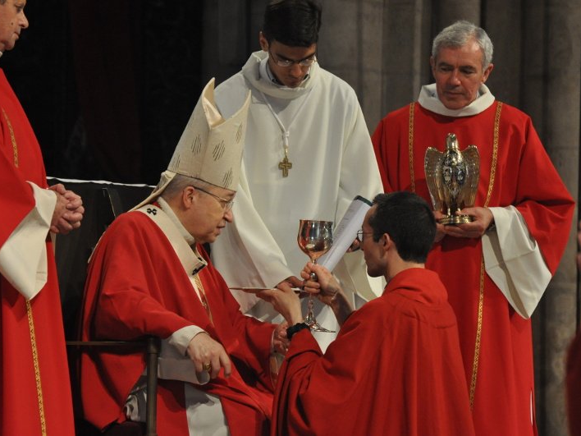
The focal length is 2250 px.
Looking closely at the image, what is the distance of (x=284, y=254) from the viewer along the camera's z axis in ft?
30.8

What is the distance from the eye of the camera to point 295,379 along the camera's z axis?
7.40 meters

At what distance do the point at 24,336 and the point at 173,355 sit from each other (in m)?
0.82

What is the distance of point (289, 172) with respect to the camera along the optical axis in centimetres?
953

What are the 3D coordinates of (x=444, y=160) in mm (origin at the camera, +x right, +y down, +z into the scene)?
(634, -237, 9285)

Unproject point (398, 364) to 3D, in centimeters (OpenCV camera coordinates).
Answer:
(35, 47, 724)

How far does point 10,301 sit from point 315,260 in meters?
1.54

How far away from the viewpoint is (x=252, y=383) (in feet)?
28.6

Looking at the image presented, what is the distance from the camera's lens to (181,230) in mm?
8389

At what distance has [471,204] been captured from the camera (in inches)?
369

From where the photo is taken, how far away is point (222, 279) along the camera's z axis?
29.5 ft

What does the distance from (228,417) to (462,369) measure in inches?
34.9

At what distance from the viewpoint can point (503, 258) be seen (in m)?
9.58

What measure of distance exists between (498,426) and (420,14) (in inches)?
178

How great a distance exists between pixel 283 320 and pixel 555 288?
468cm

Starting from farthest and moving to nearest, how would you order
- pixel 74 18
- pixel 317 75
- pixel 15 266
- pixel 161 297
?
1. pixel 74 18
2. pixel 317 75
3. pixel 161 297
4. pixel 15 266

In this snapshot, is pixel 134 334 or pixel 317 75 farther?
pixel 317 75

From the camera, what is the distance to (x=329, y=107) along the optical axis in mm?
9673

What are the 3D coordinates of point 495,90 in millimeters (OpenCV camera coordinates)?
(1256, -780, 13827)

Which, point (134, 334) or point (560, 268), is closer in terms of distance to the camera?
point (134, 334)

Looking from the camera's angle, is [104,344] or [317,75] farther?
[317,75]

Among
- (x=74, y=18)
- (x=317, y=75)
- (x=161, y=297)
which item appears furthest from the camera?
(x=74, y=18)

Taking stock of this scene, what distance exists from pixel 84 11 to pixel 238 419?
231 inches
